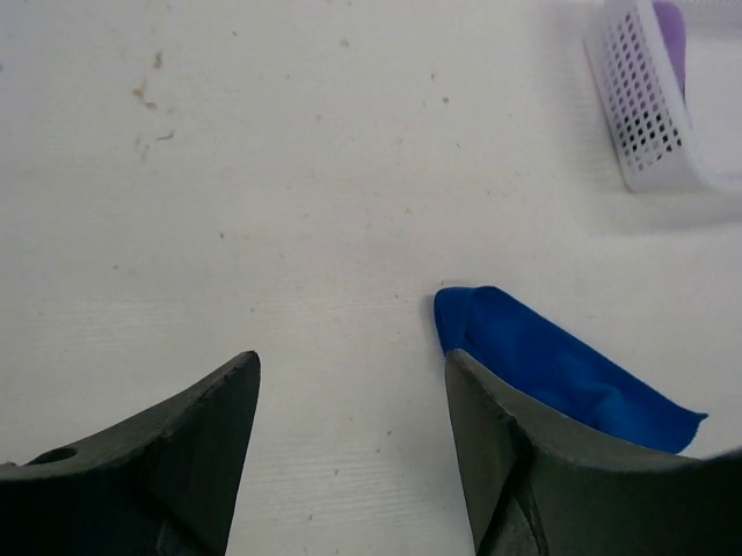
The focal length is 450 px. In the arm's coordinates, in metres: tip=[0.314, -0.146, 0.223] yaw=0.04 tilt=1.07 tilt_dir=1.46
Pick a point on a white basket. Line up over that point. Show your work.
White basket: at (661, 159)
Where the gripper would land: (290, 369)
Gap right in the image ~ 0.328 m
Gap up in the image ~ 0.194 m
Image right, in the arm's axes = (cos(yaw), sin(yaw)) = (cos(0.04), sin(0.04)) = (0.999, 0.040)
Image up, in the arm's axes = (-sin(yaw), cos(yaw)) = (-0.040, 0.999)
Move = gap right * image right + gap up * image up = 0.328 * (0.999, 0.040) + 0.194 * (-0.040, 0.999) = (0.320, 0.207) m
Goal = tip + move = (0.314, -0.146) + (0.320, 0.207) = (0.634, 0.061) m
Length of the move = sqrt(0.320**2 + 0.207**2) = 0.381 m
Lined up already (within 0.02 m)? 0.381 >= 0.02, so no
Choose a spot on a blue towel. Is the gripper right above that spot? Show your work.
Blue towel: at (526, 350)
Where the gripper would land: (290, 369)
Gap right in the image ~ 0.197 m
Gap up in the image ~ 0.017 m
Image right, in the arm's axes = (cos(yaw), sin(yaw)) = (cos(0.04), sin(0.04)) = (0.999, 0.040)
Image up, in the arm's axes = (-sin(yaw), cos(yaw)) = (-0.040, 0.999)
Move = gap right * image right + gap up * image up = 0.197 * (0.999, 0.040) + 0.017 * (-0.040, 0.999) = (0.196, 0.025) m
Goal = tip + move = (0.314, -0.146) + (0.196, 0.025) = (0.510, -0.121) m
Length of the move = sqrt(0.196**2 + 0.025**2) = 0.198 m
Lined up (within 0.02 m)? 0.198 >= 0.02, so no
